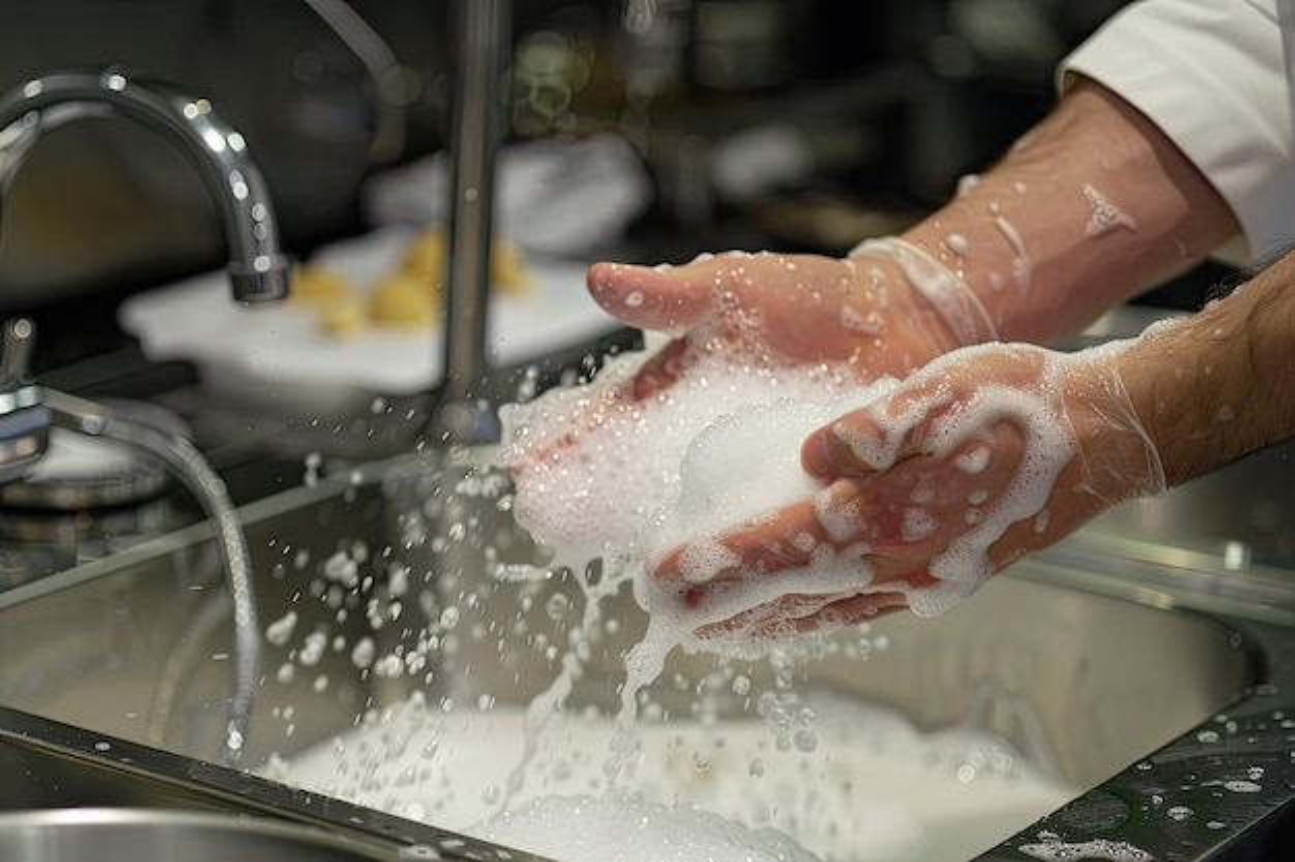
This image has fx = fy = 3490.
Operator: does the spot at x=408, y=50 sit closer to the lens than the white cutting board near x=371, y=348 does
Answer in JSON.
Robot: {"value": false}
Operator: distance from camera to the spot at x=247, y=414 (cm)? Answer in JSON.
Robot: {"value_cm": 223.3}
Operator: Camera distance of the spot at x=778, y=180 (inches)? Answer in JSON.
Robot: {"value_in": 116.7}
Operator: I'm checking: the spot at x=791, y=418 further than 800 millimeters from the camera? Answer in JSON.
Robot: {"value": true}
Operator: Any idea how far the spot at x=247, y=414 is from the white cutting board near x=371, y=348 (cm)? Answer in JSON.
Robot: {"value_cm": 11.9}
